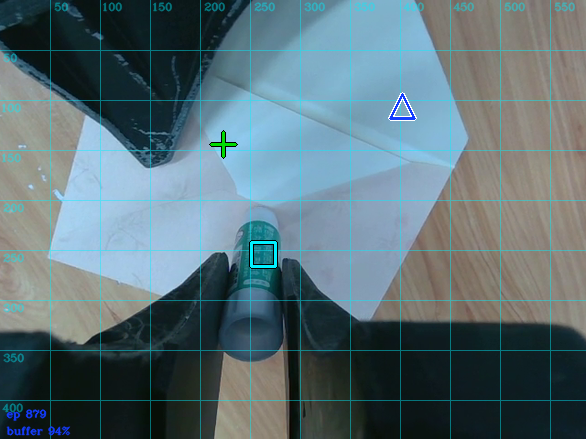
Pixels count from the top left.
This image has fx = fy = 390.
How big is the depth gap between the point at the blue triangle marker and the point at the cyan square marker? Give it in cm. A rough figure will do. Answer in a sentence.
The point at the blue triangle marker is farther from the camera than the point at the cyan square marker by 3 centimetres.
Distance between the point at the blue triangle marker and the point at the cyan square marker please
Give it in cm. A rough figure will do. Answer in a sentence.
From the point at the blue triangle marker to the point at the cyan square marker it is 9 centimetres.
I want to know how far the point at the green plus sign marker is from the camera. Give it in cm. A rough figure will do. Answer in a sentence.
By my estimate, the point at the green plus sign marker is 17 centimetres from the camera.
